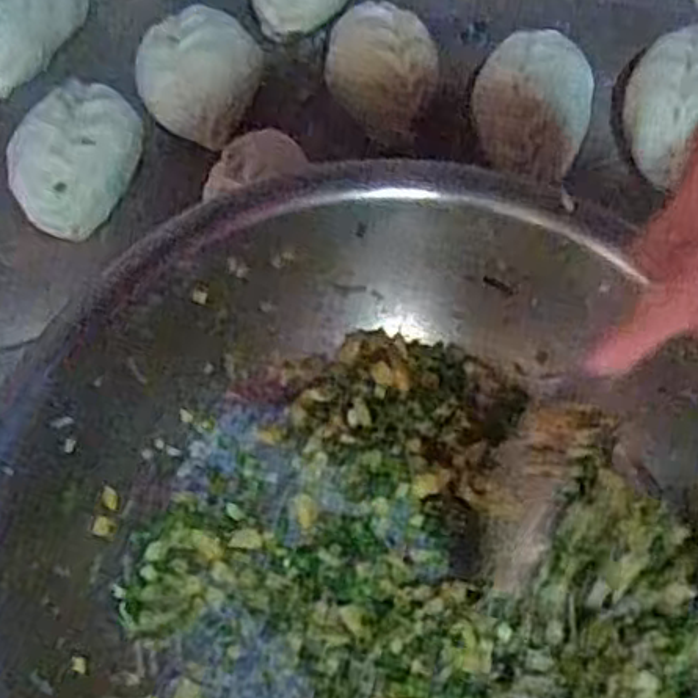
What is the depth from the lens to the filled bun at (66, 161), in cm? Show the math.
Opposite edges: (116, 90), (30, 223)
Real size parallel to the image plane ≈ 9.0 cm
Size in pixels = √((116 - 30)² + (223 - 90)²) = 158 px
Focal length ≈ 1000 px
Distance = focal length · real size / size in pixels = 1000 · 9.0 / 158 = 57.0 cm
